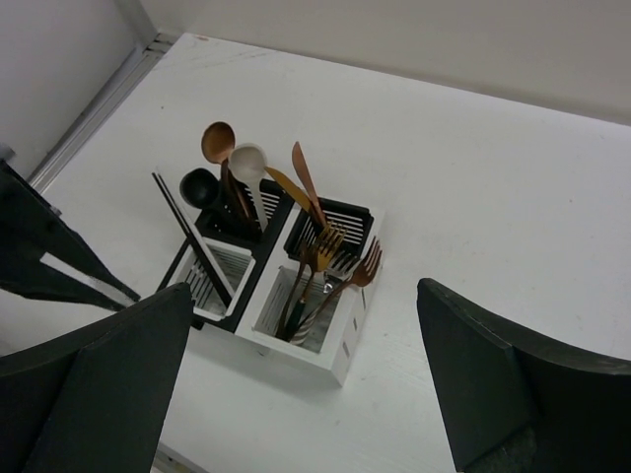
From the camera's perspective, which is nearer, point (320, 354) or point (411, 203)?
point (320, 354)

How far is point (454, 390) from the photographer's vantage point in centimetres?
10.9

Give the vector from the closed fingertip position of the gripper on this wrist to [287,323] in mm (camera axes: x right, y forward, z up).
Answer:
(-30, 311, -81)

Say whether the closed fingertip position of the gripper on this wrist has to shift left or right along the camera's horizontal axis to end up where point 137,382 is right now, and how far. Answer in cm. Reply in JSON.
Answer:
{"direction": "left", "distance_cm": 4.3}

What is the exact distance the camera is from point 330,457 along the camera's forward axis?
1.471 feet

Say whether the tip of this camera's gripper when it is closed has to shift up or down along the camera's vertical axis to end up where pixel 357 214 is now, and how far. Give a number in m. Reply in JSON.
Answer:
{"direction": "up", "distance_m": 0.048}

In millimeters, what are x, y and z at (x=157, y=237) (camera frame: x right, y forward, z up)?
(-256, 622, 2)

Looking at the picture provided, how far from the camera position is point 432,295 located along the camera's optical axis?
129 mm

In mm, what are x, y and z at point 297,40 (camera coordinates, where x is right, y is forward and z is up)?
(-39, 750, 384)

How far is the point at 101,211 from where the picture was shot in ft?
2.171

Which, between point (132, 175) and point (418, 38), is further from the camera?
point (132, 175)

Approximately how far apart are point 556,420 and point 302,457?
45.5 centimetres

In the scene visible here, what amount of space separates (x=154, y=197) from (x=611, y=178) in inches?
28.12

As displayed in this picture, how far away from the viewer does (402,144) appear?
64.1 centimetres

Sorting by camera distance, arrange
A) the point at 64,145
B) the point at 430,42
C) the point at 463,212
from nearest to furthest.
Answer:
the point at 463,212
the point at 430,42
the point at 64,145

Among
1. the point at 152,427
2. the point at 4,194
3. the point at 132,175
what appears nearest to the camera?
the point at 152,427

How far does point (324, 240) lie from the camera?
38.8 centimetres

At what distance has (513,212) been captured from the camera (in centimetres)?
56.0

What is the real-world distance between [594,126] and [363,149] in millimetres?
364

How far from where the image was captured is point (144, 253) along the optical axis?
611 mm

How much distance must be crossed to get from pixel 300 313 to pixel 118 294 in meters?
0.217

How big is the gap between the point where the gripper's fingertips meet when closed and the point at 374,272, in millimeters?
233

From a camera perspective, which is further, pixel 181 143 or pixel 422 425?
pixel 181 143

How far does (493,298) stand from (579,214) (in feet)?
0.598

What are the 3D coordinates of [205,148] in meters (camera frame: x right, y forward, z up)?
(-0.131, 0.456, 0.107)

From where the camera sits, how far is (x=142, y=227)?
2.082 feet

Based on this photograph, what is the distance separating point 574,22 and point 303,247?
0.489 m
